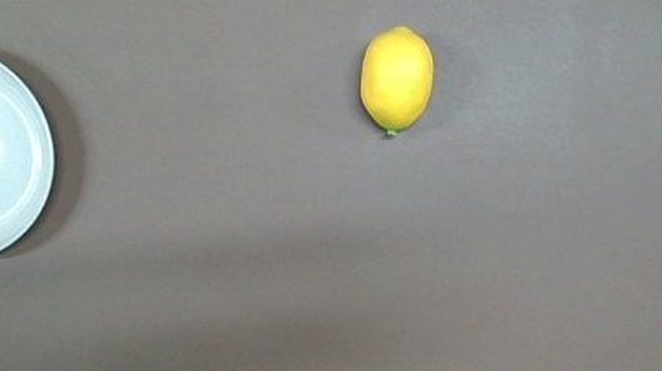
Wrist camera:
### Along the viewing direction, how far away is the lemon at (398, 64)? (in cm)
53.4 cm.

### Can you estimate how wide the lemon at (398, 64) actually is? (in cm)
Approximately 5.9 cm.

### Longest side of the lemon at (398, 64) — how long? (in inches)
It measures roughly 3.5 in.

